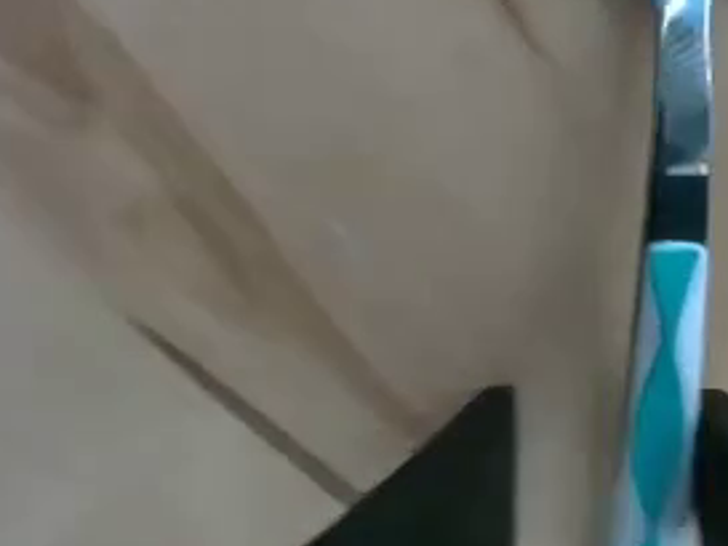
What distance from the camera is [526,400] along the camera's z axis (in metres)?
0.100

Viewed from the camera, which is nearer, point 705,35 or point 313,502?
point 705,35

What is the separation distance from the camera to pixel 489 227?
0.094 m

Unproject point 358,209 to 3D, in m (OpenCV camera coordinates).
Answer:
(0.000, -0.007, 0.094)

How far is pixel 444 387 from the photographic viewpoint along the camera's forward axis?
100mm

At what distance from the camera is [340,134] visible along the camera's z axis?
0.091 meters

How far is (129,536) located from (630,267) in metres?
0.066

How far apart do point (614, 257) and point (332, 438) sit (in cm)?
3.9

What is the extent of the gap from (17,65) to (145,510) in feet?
0.166

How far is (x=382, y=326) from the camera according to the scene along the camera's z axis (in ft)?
0.321

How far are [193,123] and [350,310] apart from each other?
0.025 meters

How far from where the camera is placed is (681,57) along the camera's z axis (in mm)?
85

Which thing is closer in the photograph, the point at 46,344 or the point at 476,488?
the point at 476,488

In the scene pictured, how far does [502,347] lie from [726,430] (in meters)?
0.027

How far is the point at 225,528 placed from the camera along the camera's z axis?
4.22 inches

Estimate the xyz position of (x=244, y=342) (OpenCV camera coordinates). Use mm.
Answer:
(-12, 8, 99)

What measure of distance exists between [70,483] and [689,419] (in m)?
0.070

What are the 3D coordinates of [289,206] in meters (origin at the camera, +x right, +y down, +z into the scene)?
(-0.007, -0.007, 0.094)

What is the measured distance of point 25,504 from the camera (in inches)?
4.21

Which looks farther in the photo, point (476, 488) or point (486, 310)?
point (486, 310)

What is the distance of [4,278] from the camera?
0.098 metres
